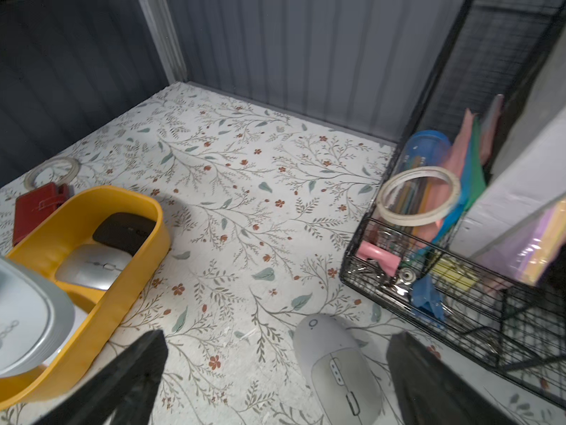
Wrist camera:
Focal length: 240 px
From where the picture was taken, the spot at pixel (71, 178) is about 47 cm away.
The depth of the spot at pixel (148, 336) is 9 cm.
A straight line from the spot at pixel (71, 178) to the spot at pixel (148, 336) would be 54 cm long.
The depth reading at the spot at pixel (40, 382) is 22 cm.
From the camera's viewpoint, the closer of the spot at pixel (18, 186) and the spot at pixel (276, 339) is the spot at pixel (276, 339).
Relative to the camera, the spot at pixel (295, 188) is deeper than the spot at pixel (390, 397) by 18 cm.
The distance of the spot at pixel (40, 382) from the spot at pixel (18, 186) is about 43 cm.
